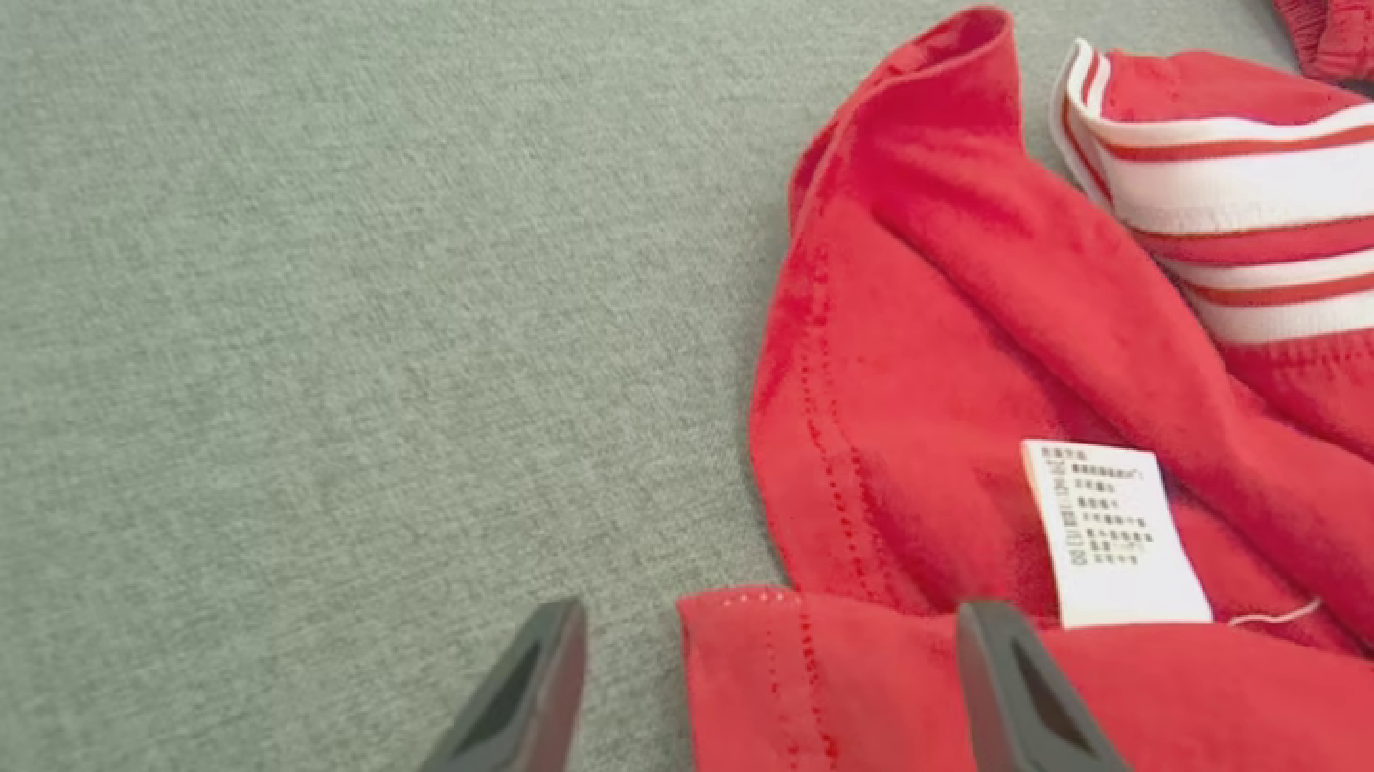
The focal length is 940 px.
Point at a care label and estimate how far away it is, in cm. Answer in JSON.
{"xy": [1110, 535], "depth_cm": 13.5}
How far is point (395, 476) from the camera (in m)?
0.132
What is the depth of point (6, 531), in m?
0.114
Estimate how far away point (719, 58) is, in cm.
21.0
